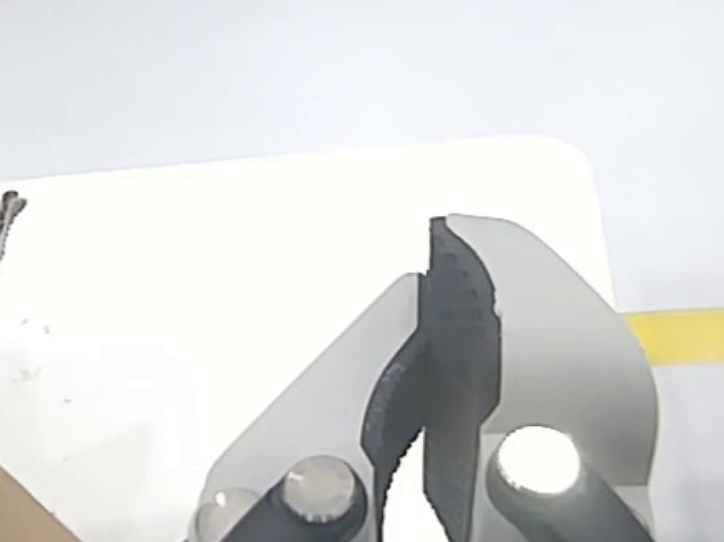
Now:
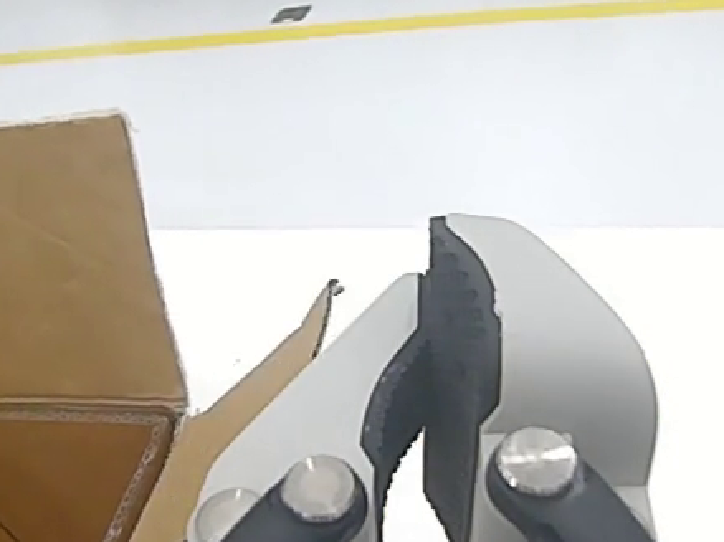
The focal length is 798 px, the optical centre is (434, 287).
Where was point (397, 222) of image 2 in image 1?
[222, 160]
